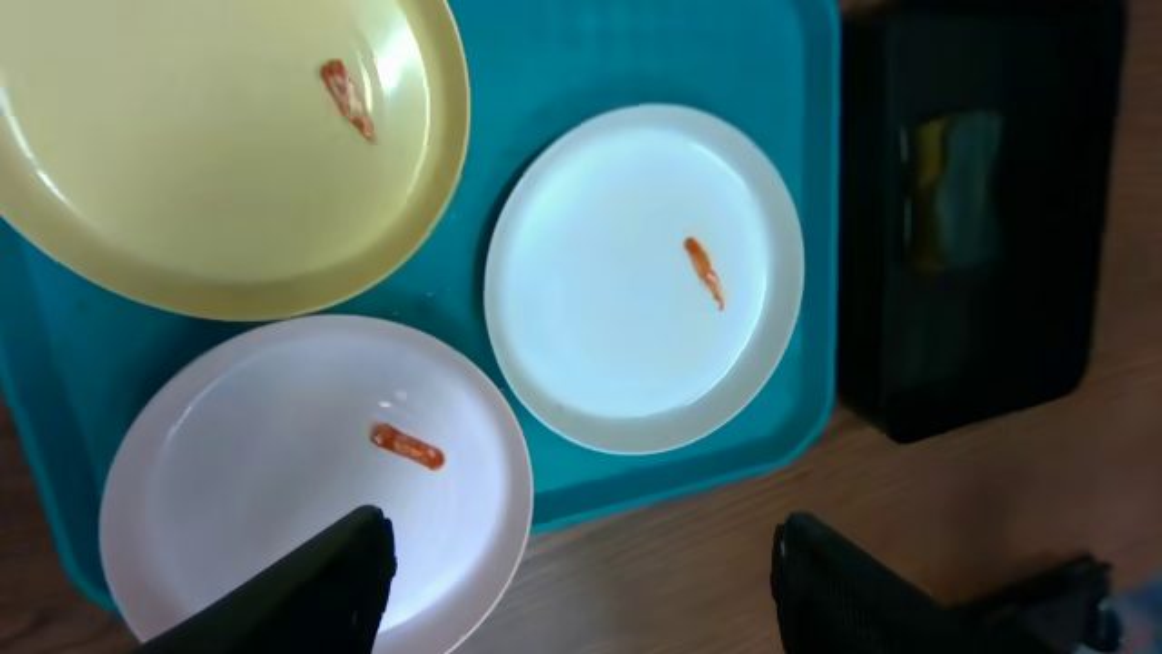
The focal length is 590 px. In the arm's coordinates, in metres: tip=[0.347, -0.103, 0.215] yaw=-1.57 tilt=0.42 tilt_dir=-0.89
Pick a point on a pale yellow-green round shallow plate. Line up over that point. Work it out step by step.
Pale yellow-green round shallow plate: at (204, 180)
Where the gripper would land: (438, 315)
Gap right in the image ≈ -0.096 m
Gap up in the image ≈ 0.063 m
Image right, in the arm's axes = (cos(yaw), sin(yaw)) = (cos(-1.57), sin(-1.57)) = (0.001, -1.000)
Image up, in the arm's axes = (-sin(yaw), cos(yaw)) = (1.000, 0.001)
Move = gap right × image right + gap up × image up = -0.096 × (0.001, -1.000) + 0.063 × (1.000, 0.001) = (0.063, 0.096) m
Target = tip + move = (0.347, -0.103) + (0.063, 0.096) = (0.410, -0.007) m
Length of the move = √(0.063² + 0.096²) = 0.115 m
Lined up before the move (within 0.02 m)? 0.115 ≥ 0.02, so no
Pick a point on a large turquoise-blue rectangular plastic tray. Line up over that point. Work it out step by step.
Large turquoise-blue rectangular plastic tray: at (571, 57)
Where the gripper would land: (438, 315)
Gap right in the image ≈ 0.070 m
Gap up in the image ≈ 0.128 m
Image right, in the arm's axes = (cos(yaw), sin(yaw)) = (cos(-1.57), sin(-1.57)) = (0.001, -1.000)
Image up, in the arm's axes = (-sin(yaw), cos(yaw)) = (1.000, 0.001)
Move = gap right × image right + gap up × image up = 0.070 × (0.001, -1.000) + 0.128 × (1.000, 0.001) = (0.128, -0.070) m
Target = tip + move = (0.347, -0.103) + (0.128, -0.070) = (0.475, -0.173) m
Length of the move = √(0.128² + (-0.070)²) = 0.146 m
Lined up before the move (within 0.02 m)? 0.146 ≥ 0.02, so no
